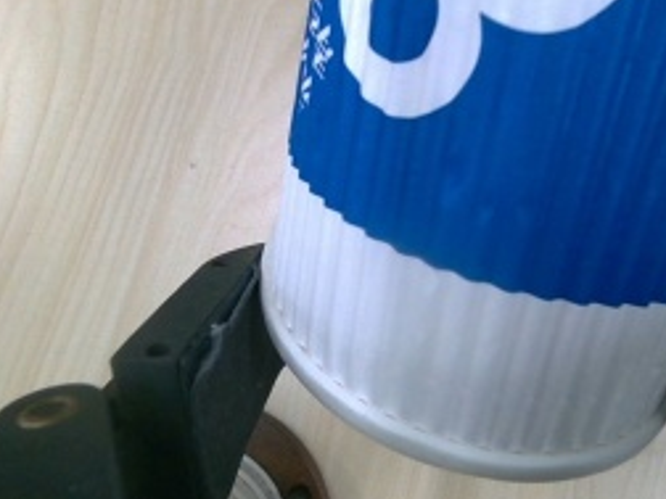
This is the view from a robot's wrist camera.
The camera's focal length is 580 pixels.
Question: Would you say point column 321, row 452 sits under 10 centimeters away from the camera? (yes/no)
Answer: No

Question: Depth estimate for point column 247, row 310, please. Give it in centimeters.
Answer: Depth: 8.4 centimeters.

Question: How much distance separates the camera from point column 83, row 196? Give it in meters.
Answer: Its depth is about 0.276 meters.

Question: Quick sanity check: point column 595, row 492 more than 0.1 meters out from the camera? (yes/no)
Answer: Yes

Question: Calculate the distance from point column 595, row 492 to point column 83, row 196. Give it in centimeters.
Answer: I'd say 25.8 centimeters.

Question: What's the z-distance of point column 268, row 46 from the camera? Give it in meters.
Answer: 0.278 meters or so.

